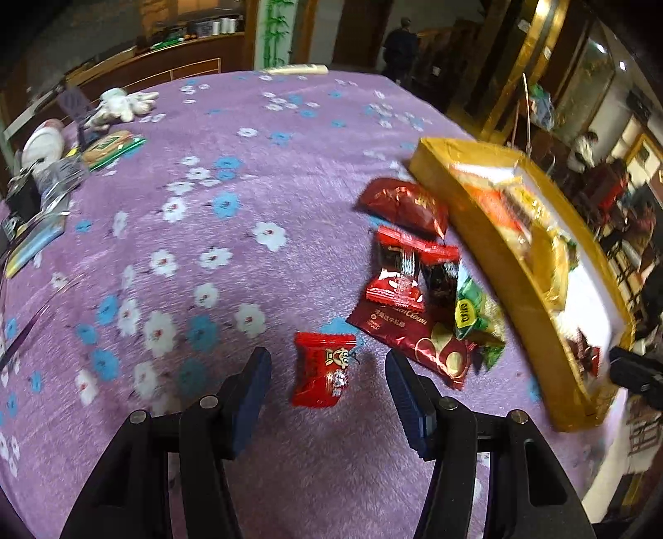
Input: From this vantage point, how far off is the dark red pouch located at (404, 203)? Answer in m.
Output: 0.18
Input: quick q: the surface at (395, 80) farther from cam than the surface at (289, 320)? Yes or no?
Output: Yes
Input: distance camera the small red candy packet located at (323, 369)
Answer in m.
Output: 0.12
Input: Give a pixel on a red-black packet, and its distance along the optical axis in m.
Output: (410, 270), 0.16 m
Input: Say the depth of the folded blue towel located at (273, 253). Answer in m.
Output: Not in this picture
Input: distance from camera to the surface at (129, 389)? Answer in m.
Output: 0.10
